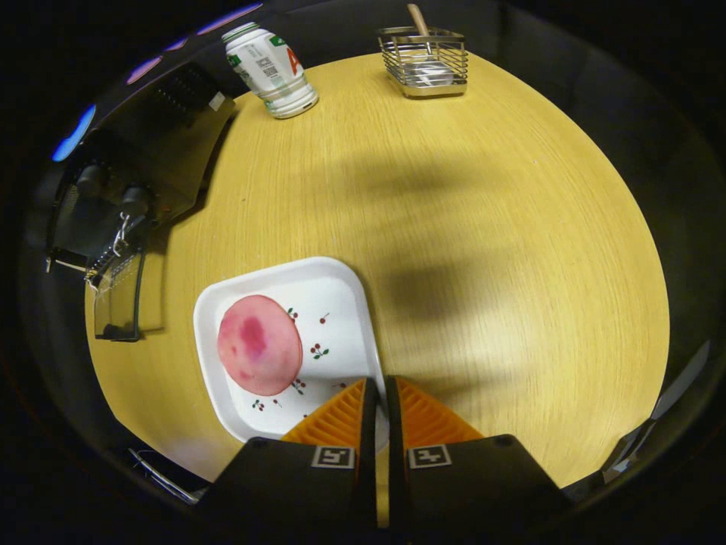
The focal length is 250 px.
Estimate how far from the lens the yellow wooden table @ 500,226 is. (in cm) 15.4cm
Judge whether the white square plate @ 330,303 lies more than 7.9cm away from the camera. yes
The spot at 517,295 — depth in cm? 14.2cm
